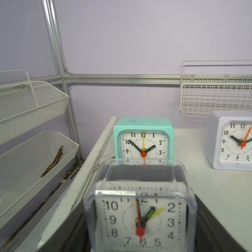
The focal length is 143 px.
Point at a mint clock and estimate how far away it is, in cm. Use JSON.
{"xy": [143, 127], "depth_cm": 13.9}
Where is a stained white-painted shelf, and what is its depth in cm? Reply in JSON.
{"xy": [246, 206], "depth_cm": 12.9}
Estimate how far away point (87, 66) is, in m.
0.580
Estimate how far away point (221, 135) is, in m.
0.157
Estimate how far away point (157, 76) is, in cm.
51.1
